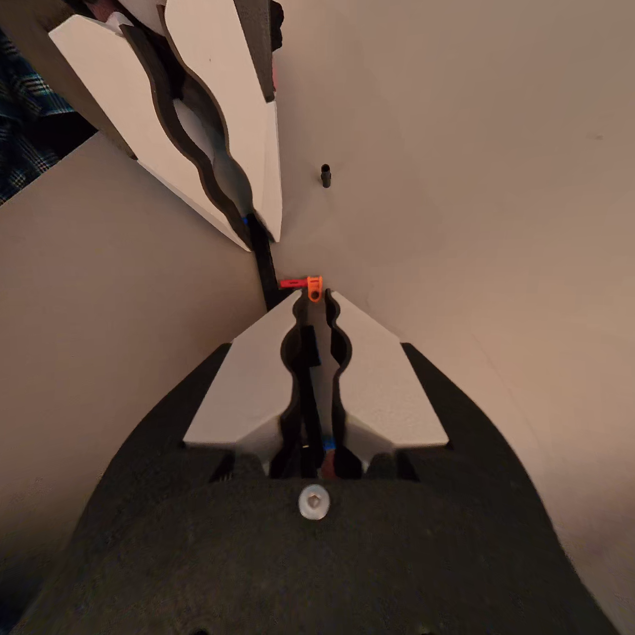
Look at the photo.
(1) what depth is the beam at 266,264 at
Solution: 15.7 centimeters
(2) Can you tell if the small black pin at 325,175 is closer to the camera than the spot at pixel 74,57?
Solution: Nope
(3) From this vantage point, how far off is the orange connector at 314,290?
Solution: 15.5 centimeters
